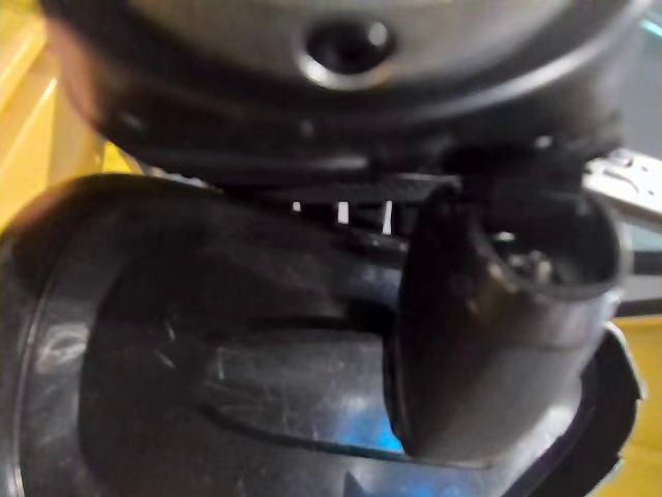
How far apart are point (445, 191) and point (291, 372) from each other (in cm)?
6.6

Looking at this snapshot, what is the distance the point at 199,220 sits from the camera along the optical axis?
8.2cm

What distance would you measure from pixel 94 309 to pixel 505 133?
9.7 centimetres

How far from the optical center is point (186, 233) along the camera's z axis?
0.081m

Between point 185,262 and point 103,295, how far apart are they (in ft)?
0.069

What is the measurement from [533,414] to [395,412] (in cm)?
3.2

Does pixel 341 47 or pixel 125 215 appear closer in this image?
pixel 341 47

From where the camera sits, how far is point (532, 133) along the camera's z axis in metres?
0.049

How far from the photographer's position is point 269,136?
0.049 metres

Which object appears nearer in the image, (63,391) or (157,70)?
(157,70)

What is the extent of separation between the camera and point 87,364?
75mm

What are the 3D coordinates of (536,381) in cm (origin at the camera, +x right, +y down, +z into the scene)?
(3.5, 2.2, 5.7)

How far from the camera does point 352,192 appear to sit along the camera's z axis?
0.233 ft

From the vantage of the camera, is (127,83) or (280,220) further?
(280,220)

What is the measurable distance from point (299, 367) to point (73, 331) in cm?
5.6

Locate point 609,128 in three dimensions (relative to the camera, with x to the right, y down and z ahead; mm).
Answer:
(43, -22, 50)

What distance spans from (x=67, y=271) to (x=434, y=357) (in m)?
0.086

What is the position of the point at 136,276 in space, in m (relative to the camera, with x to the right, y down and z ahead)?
(-0.054, 0.003, 0.079)

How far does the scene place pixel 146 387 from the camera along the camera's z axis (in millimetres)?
82

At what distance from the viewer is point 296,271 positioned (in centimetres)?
8.9

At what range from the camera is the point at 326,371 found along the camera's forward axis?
90 mm
